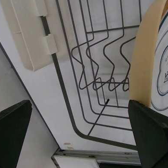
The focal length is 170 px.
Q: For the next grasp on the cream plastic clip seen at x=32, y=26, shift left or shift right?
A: left
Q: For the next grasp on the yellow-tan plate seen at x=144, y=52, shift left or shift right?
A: right
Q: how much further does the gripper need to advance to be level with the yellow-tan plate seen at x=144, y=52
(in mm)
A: 20 millimeters
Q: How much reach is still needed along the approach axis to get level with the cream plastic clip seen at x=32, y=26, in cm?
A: 14.5 centimeters
